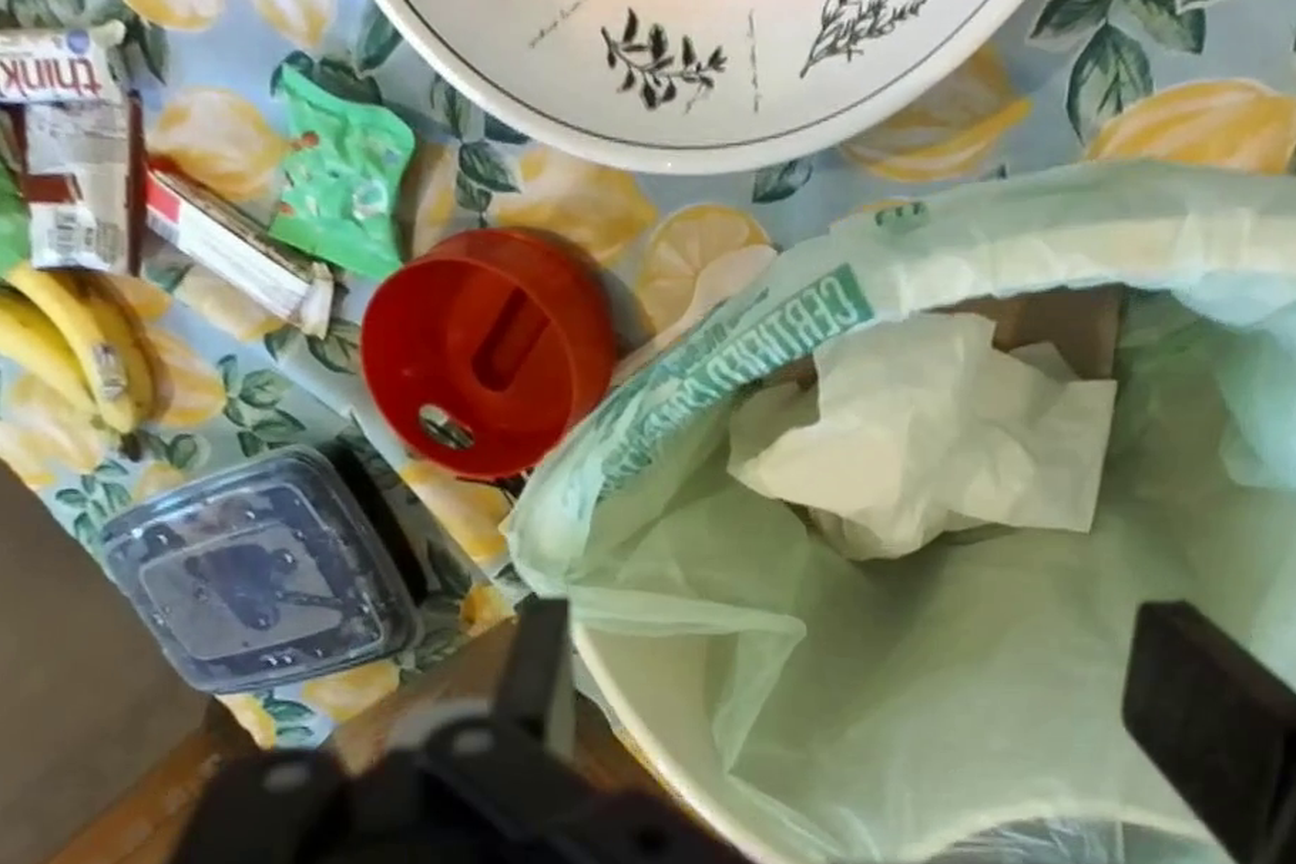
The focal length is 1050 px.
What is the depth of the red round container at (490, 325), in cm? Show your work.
Physical size ≈ 13.6 cm
Edges: (400, 433), (575, 258)
Size in pixels = √((575 - 400)² + (433 - 258)²) = 247 px
Distance = focal length · physical size / size in pixels = 1050 · 13.6 / 247 = 57.8 cm
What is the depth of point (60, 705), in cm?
160.3
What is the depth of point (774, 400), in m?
0.454
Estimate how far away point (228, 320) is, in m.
0.627
